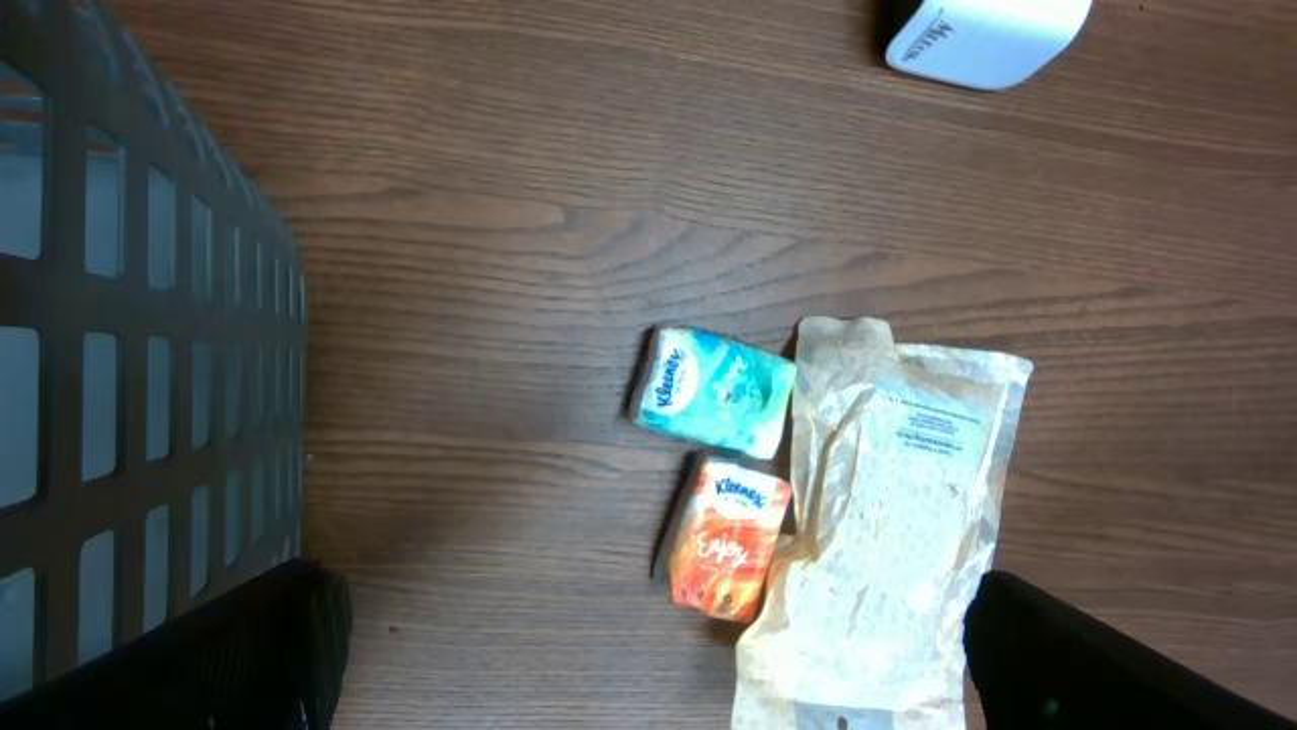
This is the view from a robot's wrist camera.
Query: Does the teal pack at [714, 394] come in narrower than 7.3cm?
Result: Yes
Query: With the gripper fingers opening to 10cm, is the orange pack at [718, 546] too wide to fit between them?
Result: No
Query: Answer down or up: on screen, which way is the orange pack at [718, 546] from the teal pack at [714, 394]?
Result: down
